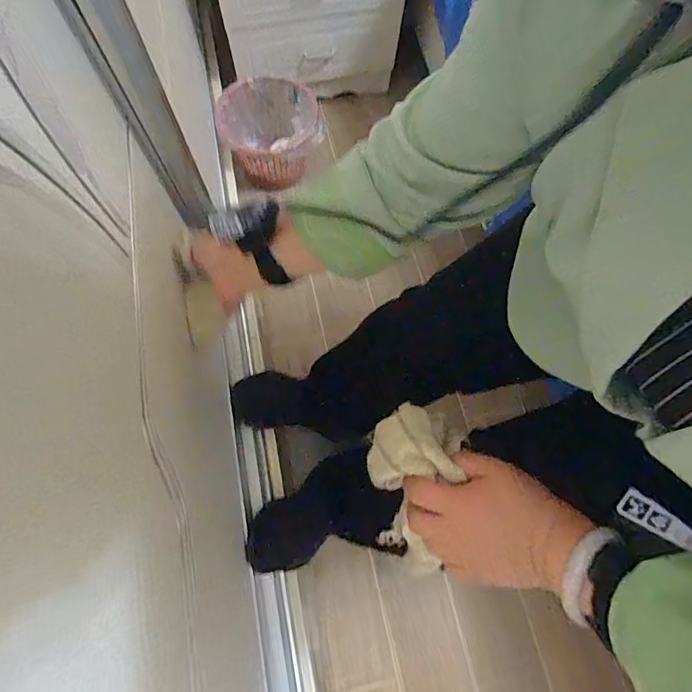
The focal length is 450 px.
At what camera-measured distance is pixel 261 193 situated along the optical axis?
1.054m

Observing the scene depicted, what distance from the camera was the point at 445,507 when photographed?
427 mm

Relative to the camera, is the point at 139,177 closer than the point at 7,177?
No

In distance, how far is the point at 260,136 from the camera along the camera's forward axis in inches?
41.87

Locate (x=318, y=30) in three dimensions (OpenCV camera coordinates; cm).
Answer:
(-6.5, -71.4, 92.3)

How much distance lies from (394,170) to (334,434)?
2.006ft

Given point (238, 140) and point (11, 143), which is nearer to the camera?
point (11, 143)

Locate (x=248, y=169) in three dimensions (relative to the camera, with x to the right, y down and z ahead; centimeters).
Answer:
(-22.4, -40.1, 96.4)

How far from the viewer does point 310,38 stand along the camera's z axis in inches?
36.81

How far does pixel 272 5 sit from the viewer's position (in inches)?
32.91

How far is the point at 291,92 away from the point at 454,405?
0.801 meters

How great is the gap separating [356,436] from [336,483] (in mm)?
88

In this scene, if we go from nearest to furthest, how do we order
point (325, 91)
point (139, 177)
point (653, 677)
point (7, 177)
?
point (7, 177) < point (653, 677) < point (139, 177) < point (325, 91)

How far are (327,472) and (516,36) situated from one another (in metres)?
0.756

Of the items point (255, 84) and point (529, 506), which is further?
point (255, 84)

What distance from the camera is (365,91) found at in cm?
118.5

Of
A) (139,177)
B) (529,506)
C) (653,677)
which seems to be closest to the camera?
(653,677)

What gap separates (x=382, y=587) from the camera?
0.913 metres

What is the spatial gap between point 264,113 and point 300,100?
0.356 ft

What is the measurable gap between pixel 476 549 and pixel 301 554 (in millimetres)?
432

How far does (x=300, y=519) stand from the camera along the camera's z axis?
801 millimetres

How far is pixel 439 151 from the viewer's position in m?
0.300

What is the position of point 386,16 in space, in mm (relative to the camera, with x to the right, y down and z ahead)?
(94, -786, 973)
